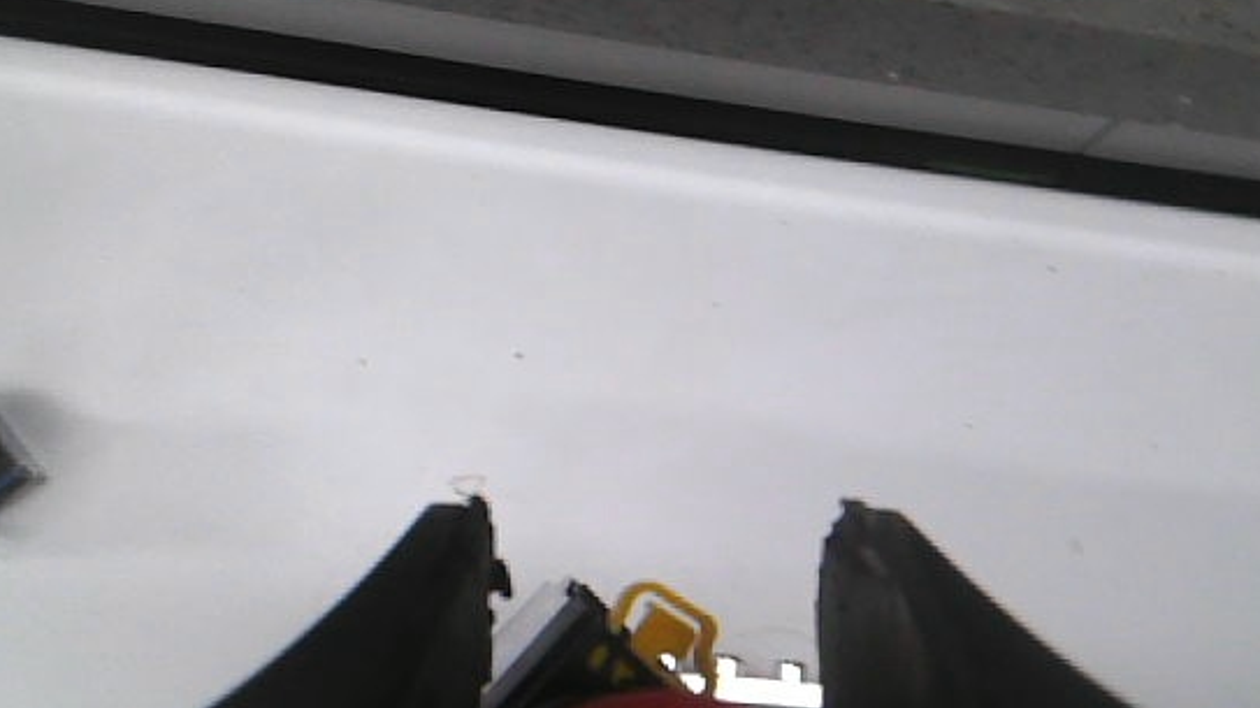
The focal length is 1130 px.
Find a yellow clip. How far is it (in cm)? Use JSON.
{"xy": [681, 630], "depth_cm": 31.3}
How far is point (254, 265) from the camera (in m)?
0.33
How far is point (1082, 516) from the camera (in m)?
0.34
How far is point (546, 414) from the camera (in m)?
0.33
